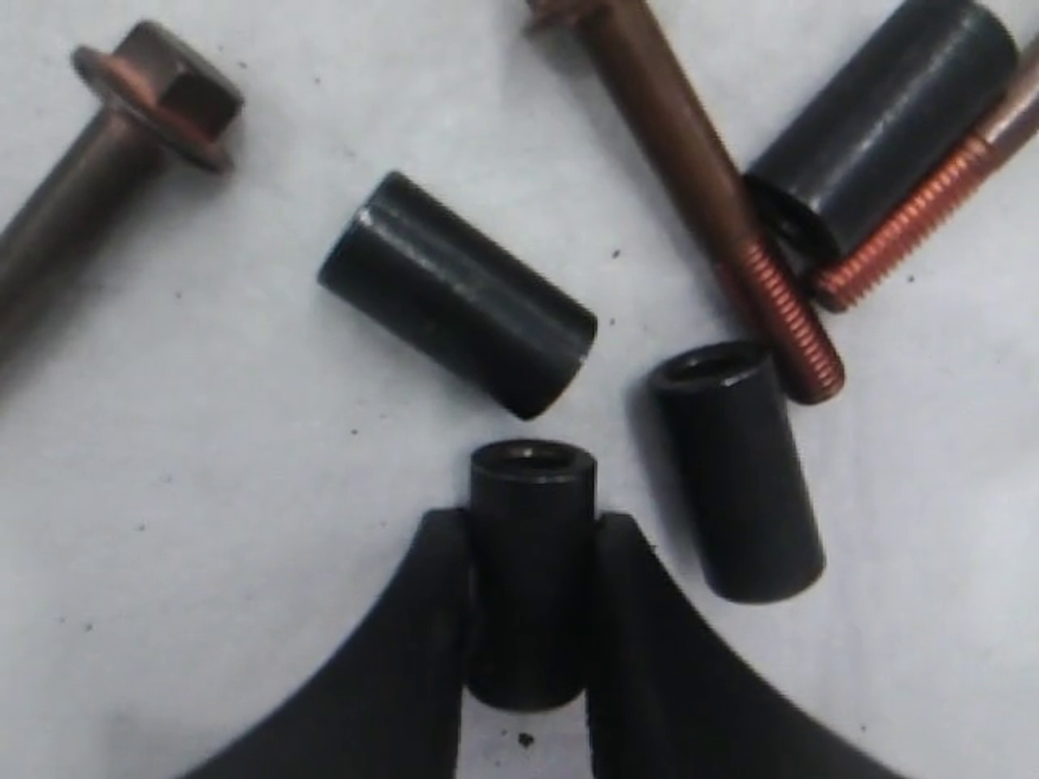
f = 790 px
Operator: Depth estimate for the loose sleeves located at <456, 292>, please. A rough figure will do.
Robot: 10 centimeters
